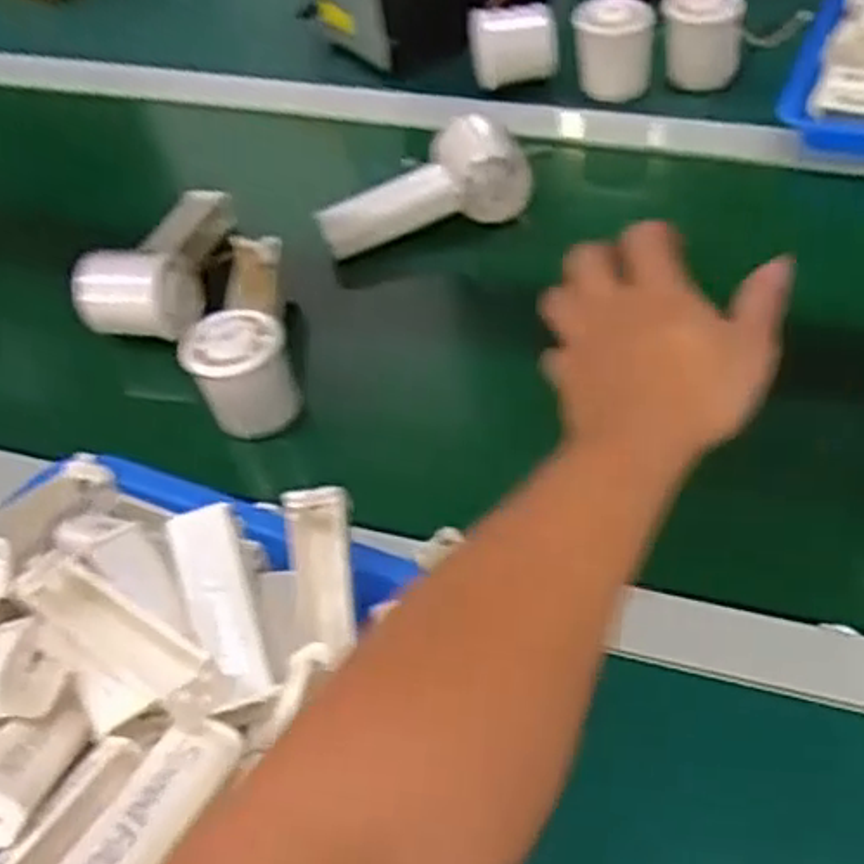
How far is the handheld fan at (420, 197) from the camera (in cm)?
73.3
